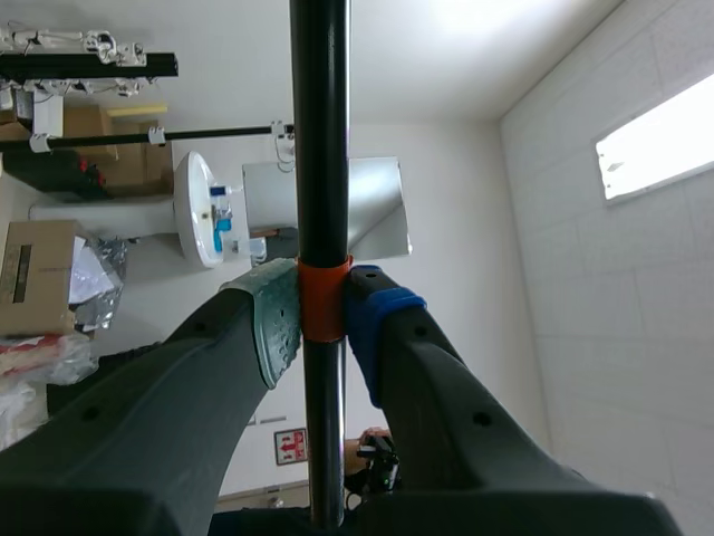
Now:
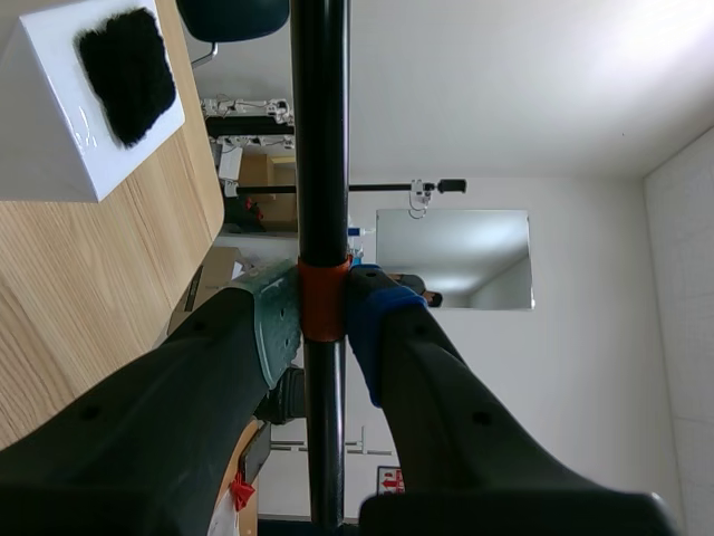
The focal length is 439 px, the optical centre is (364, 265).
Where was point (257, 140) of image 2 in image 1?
[80, 85]
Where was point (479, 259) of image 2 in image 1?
[354, 210]
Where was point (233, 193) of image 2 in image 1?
[44, 148]
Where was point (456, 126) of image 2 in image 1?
hidden
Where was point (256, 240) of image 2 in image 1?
[100, 209]
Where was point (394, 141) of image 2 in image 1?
[252, 86]
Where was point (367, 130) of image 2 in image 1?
[219, 73]
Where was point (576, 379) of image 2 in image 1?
[454, 315]
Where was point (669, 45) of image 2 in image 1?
out of view
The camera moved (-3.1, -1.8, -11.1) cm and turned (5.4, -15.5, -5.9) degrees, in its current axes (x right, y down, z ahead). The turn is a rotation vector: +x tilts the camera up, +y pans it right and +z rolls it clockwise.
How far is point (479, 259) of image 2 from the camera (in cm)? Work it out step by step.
In image 1: (354, 210)
Lens distortion: small
With the camera's turn undone = (354, 210) rotated by (-5.4, 15.5, 5.9) degrees = (478, 256)
Parallax in y = 256 - 259 = -3 px, too small to triangulate
Depth ≈ 276.6 cm
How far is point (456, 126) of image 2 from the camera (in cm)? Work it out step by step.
In image 1: hidden, so can't triangulate
Depth ≈ 219.9 cm
